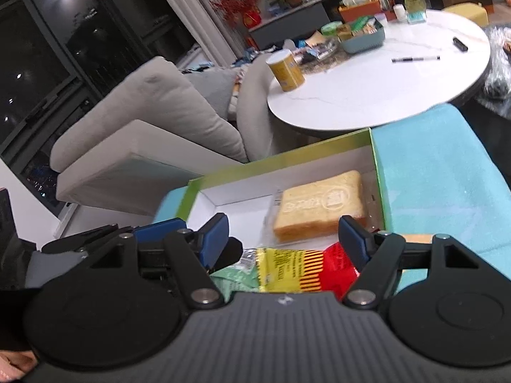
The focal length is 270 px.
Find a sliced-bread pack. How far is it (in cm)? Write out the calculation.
Pixel: (320, 204)
Edge pixels: (273, 222), (362, 196)
Span in pixels = sqrt((362 - 273)**2 + (222 - 196)**2) = 93 px
Actual span ~ 10.5 cm
Distance from the camera = focal length * actual span / span in pixels = 270 * 10.5 / 93 = 30.5 cm
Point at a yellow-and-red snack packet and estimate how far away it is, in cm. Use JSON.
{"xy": [294, 264], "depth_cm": 23.7}
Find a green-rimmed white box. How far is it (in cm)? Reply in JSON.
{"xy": [280, 161], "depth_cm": 33.5}
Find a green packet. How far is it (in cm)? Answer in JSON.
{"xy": [233, 275], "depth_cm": 25.5}
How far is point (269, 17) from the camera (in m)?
2.102
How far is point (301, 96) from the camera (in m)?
0.770
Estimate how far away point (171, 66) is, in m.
0.511
